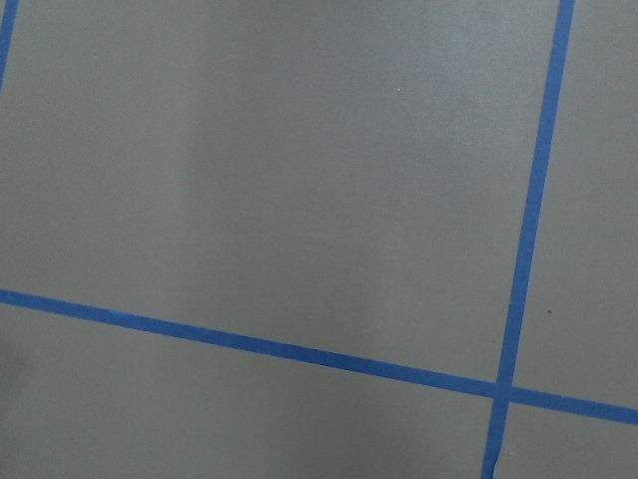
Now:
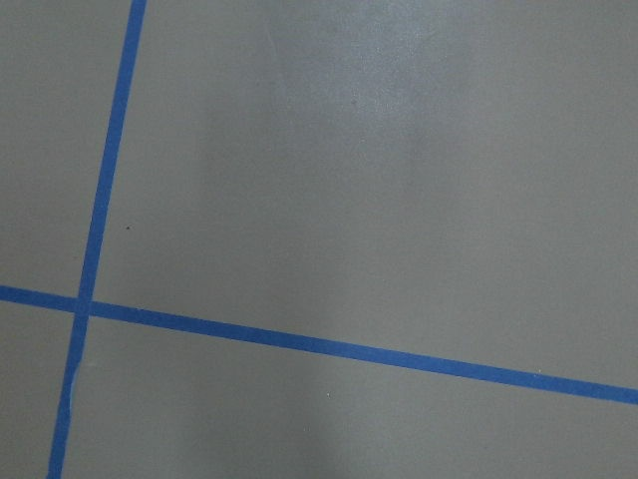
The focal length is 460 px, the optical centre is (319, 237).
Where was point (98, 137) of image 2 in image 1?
[514, 217]
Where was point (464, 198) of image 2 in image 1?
out of view
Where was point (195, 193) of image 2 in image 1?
[620, 275]
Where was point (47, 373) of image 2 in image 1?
[466, 462]
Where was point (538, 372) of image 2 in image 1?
out of view
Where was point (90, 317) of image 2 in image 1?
[510, 404]
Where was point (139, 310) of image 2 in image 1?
[562, 398]
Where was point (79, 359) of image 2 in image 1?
[499, 448]
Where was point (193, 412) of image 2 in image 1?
out of view
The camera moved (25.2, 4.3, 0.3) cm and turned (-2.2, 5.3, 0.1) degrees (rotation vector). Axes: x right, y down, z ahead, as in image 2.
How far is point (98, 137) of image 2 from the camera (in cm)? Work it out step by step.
Match in image 1: (514, 217)
Lens distortion: small
Corrected for the turn = (514, 217) rotated by (2.2, -5.3, -0.1) degrees = (466, 200)
Disparity in x = 466 - 98 = 368 px
Pixels from centre = 466 - 319 = 147 px
Depth = (focal length * move right - pixels from centre * move ahead) / disparity = (460 * 25.2 - 147 * 0.3) / 368 = (11592 - 44.1) / 368 = 11547.9 / 368 = 31.4 cm
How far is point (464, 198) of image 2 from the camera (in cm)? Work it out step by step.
Match in image 1: out of view, so can't triangulate
Depth ~ 31.6 cm
